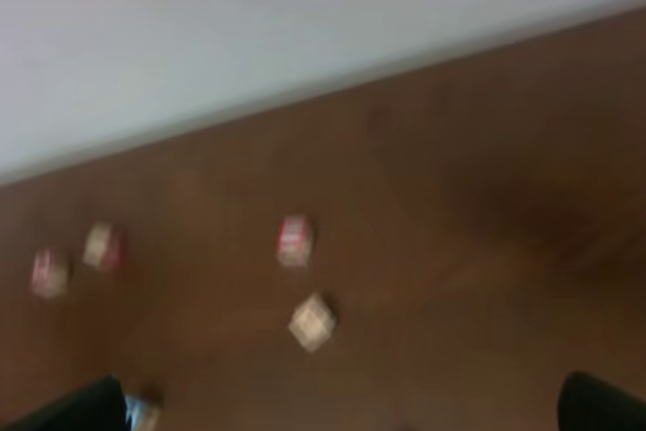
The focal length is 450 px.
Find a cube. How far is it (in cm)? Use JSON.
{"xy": [294, 234], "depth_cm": 53.0}
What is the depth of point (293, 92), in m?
0.662
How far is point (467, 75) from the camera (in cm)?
59.3
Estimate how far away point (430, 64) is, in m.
0.619
